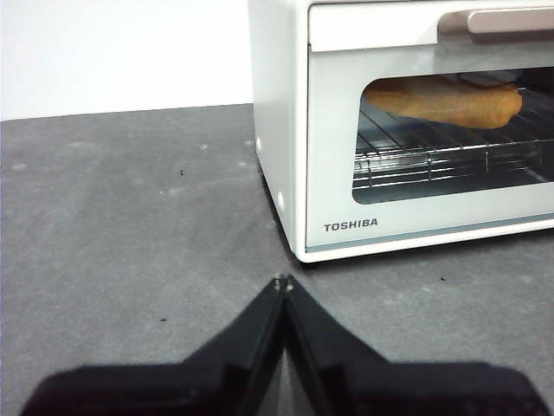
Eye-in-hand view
Prompt: Quick one: in the hand's frame, is the handle near (524, 23) up or down from the tool line, and how far?
A. down by 9cm
B. up by 9cm
Response: B

Prompt: I'd like the distance from the camera to the handle near (524, 23).
A. 10cm
B. 20cm
Response: B

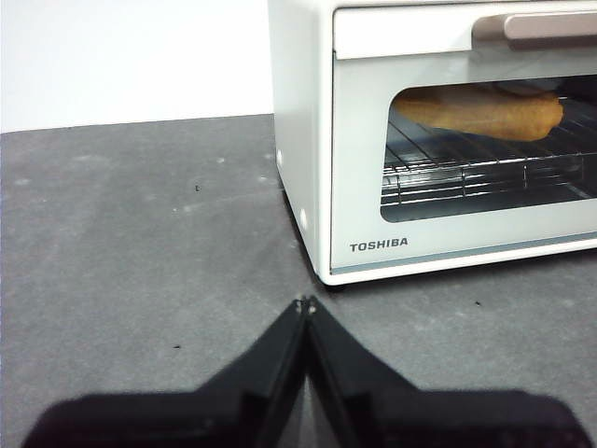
Prompt: Quick one: in the hand's frame, is the handle near (534, 30) up or down from the tool line, and how far?
A. up by 9cm
B. down by 9cm
Response: A

Prompt: I'd like the distance from the camera to the oven near (393, 98).
A. 113cm
B. 52cm
C. 24cm
Response: C

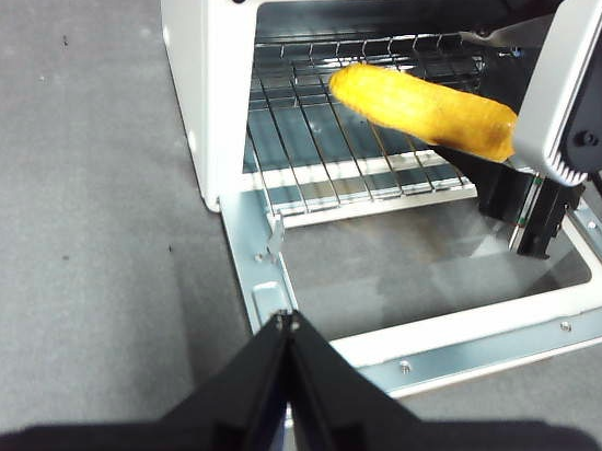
Prompt: Quick one: in the hand's frame, is the corn near (440, 115) up or down from the tool line, and how far?
A. down by 3cm
B. up by 3cm
Response: B

Prompt: I'd like the distance from the camera to the corn near (440, 115).
A. 18cm
B. 11cm
C. 30cm
D. 7cm
Response: C

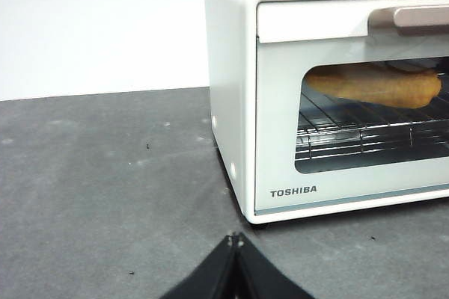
Prompt: Quick one: in the hand's frame, is the handle near (421, 19) up or down from the tool line, and how far?
A. up by 9cm
B. down by 9cm
Response: A

Prompt: I'd like the distance from the camera to the handle near (421, 19).
A. 11cm
B. 20cm
C. 38cm
D. 6cm
Response: B

